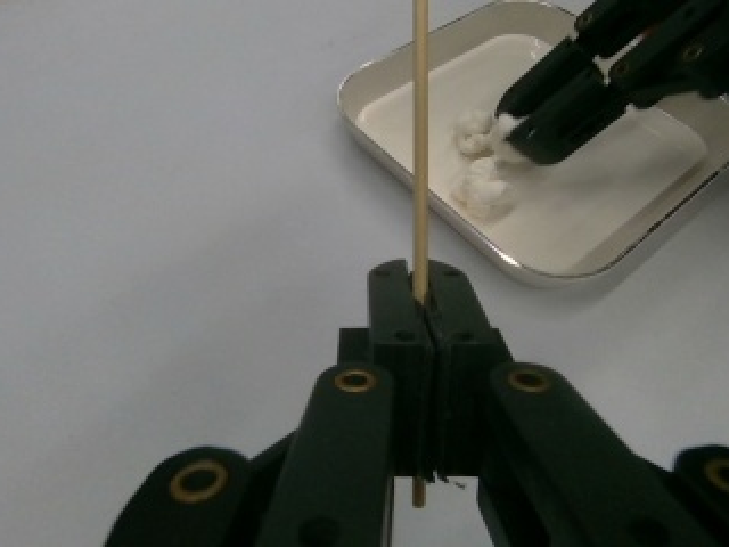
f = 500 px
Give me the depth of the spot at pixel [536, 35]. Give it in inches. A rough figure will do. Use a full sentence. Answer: The spot at pixel [536, 35] appears at a camera distance of 11 inches.
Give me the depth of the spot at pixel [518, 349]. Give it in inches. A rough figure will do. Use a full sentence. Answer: The spot at pixel [518, 349] appears at a camera distance of 7 inches.
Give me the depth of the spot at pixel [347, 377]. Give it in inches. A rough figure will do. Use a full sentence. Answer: The spot at pixel [347, 377] appears at a camera distance of 3 inches.
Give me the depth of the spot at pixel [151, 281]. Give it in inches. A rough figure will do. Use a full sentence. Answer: The spot at pixel [151, 281] appears at a camera distance of 8 inches.
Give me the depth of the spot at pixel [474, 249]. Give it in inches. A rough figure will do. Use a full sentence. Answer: The spot at pixel [474, 249] appears at a camera distance of 8 inches.
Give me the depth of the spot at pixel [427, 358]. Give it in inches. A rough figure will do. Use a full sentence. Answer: The spot at pixel [427, 358] appears at a camera distance of 3 inches.
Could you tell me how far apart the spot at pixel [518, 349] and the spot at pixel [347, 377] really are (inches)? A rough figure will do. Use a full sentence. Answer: The estimated distance from the spot at pixel [347, 377] to the spot at pixel [518, 349] is 5 inches.
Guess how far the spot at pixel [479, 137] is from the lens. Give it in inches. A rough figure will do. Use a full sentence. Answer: From the look of it, the spot at pixel [479, 137] is 9 inches from the camera.
